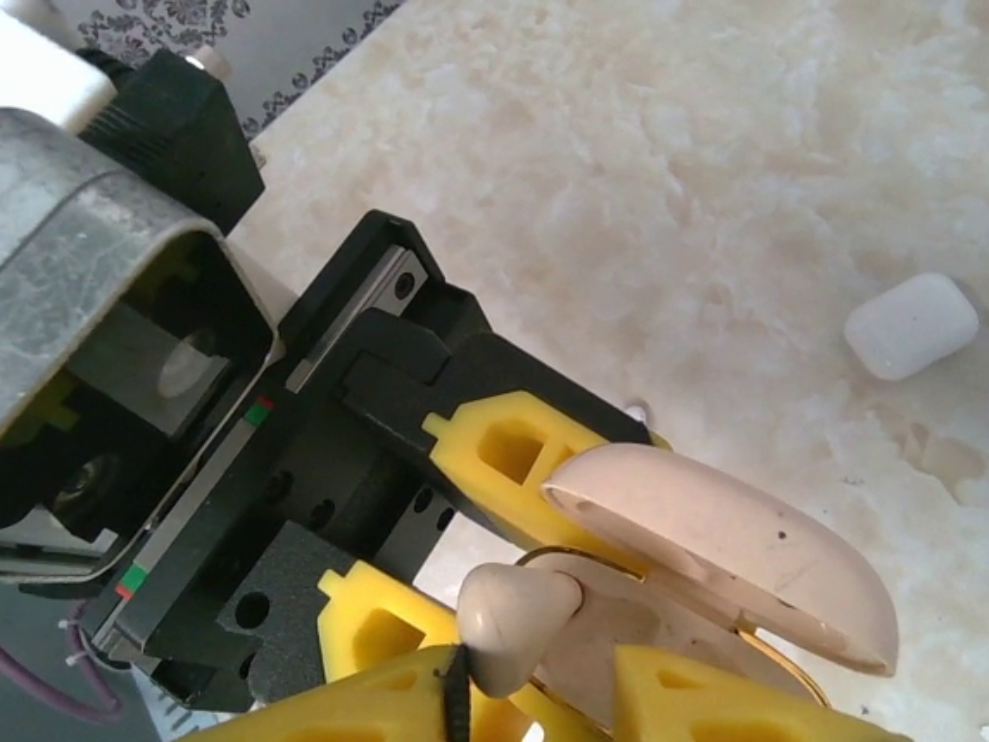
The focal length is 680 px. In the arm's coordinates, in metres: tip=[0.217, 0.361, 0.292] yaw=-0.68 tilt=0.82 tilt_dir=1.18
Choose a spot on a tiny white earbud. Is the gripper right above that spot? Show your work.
Tiny white earbud: at (511, 608)
Going straight down, the gripper lands at: (541, 677)
Error right in the picture ≈ -0.001 m
Error up in the picture ≈ 0.009 m
Picture right, in the arm's axes = (cos(yaw), sin(yaw)) = (cos(-0.68), sin(-0.68)) = (0.778, -0.629)
Picture up, in the arm's axes = (-sin(yaw), cos(yaw)) = (0.629, 0.778)
Move = error right * picture right + error up * picture up = -0.001 * (0.778, -0.629) + 0.009 * (0.629, 0.778) = (0.005, 0.008) m
New position = tip + move = (0.217, 0.361) + (0.005, 0.008) = (0.222, 0.369) m
Distance to move = sqrt(0.005^2 + 0.008^2) = 0.009 m
Lined up (within 0.02 m)? 0.009 < 0.02, so yes
